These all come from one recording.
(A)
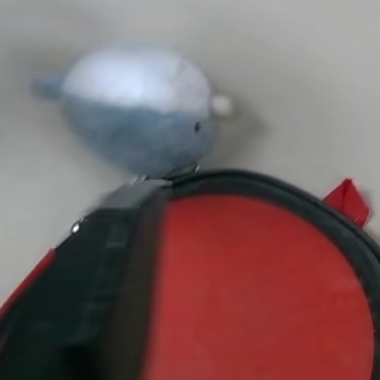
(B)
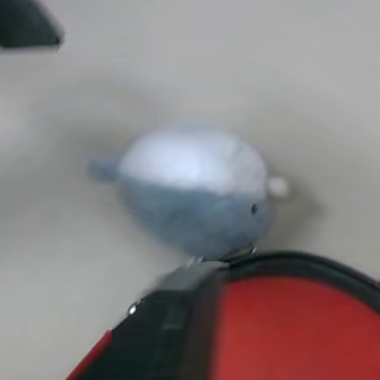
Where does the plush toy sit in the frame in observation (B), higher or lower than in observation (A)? Lower
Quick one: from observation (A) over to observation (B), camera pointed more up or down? Up
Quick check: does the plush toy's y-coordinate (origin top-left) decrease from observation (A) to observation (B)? No
